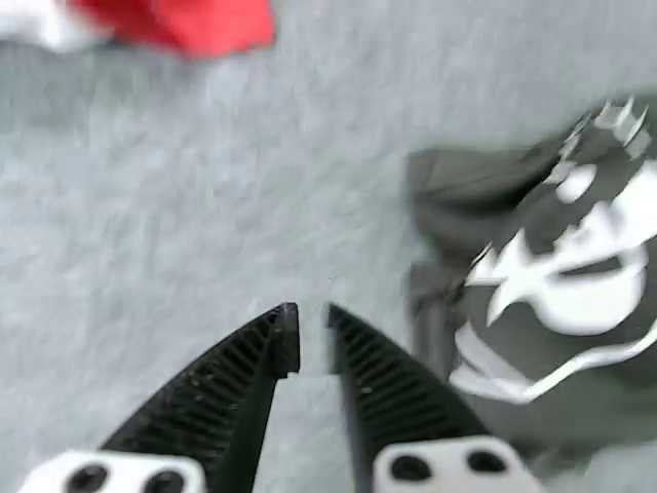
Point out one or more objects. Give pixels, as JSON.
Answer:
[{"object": "dark shirt", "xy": [554, 277]}]

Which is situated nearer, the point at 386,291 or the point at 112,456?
the point at 112,456

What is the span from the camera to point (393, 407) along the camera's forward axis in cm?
8.9

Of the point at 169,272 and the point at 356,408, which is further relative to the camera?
the point at 169,272

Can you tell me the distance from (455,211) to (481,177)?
0.84 inches

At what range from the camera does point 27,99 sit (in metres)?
0.225

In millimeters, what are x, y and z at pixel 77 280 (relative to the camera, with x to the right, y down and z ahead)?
(-115, 19, 226)

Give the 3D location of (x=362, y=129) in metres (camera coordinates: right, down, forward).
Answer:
(0.023, -0.055, 0.231)

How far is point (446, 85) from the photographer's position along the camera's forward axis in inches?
9.15

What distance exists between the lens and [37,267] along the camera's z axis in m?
0.225

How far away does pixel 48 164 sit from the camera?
225 millimetres

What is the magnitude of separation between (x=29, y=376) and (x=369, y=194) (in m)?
0.186

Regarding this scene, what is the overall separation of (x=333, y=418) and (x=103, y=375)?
113 millimetres

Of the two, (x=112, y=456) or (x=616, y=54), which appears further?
(x=616, y=54)

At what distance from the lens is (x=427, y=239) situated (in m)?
0.232

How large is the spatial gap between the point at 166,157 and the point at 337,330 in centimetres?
15.0

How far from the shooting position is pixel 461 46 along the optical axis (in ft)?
0.763

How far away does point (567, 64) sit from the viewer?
23.4cm
